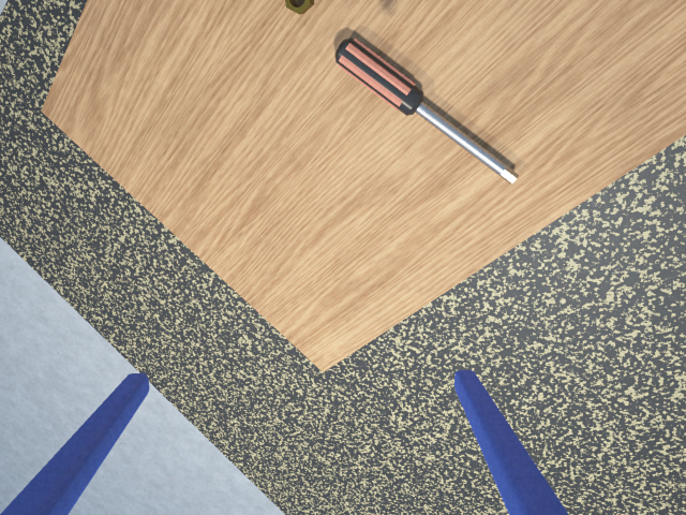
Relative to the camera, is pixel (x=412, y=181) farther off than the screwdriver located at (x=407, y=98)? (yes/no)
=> yes
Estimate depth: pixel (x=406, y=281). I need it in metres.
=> 0.368 metres
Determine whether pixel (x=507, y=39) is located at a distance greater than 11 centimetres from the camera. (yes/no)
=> yes
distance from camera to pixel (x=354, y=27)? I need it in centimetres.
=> 29.0 centimetres
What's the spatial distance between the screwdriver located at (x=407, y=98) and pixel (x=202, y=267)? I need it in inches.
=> 9.8 inches
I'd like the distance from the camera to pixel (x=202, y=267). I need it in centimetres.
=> 42.7 centimetres
